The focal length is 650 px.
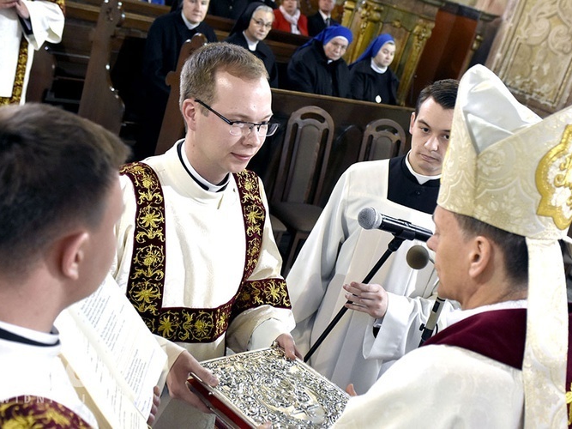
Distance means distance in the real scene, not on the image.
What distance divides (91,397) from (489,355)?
0.85 m

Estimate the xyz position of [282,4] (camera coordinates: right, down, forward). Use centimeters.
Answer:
(-5, -297, 924)

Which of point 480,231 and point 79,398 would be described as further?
point 480,231

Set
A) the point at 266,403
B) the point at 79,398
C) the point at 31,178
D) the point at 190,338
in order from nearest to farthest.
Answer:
the point at 31,178 → the point at 79,398 → the point at 266,403 → the point at 190,338

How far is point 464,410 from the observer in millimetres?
1398

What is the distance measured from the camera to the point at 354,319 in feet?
9.61

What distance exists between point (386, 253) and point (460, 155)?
0.70m

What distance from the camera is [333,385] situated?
79.8 inches

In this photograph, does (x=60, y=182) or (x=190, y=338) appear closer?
(x=60, y=182)

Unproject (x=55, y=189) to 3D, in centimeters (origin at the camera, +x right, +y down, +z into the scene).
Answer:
(-38, -4, 106)

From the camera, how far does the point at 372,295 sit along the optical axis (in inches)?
104

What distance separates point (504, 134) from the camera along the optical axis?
1.56m

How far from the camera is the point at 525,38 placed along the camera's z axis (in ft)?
28.4

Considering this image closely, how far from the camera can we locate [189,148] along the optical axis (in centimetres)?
232

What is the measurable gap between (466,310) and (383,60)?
6.56 meters

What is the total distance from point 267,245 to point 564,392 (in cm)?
136

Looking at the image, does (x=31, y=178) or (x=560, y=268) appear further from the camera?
(x=560, y=268)

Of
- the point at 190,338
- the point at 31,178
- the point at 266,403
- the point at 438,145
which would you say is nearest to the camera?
the point at 31,178

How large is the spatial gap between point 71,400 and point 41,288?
22cm

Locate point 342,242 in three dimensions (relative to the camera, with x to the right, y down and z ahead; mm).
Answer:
(262, 129, 3016)

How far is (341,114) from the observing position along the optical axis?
5810 mm

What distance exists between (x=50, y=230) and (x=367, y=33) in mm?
8425

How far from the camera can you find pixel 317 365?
9.91 ft
